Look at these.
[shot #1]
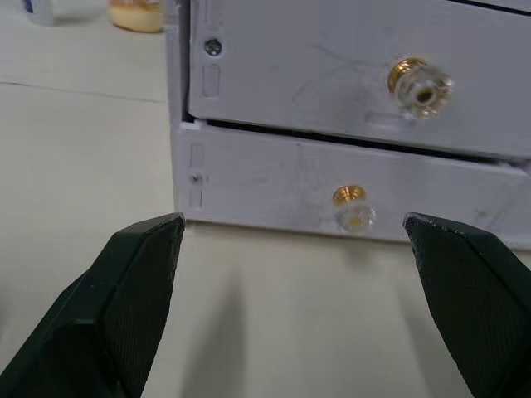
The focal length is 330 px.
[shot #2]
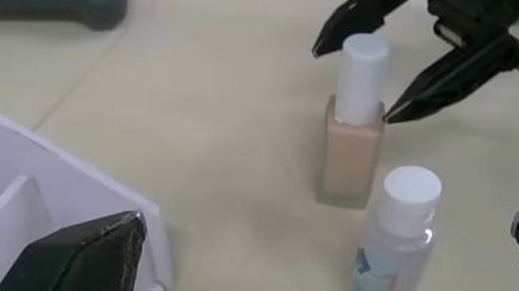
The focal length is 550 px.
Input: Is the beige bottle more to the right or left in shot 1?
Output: Left
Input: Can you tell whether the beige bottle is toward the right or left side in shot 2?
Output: Right
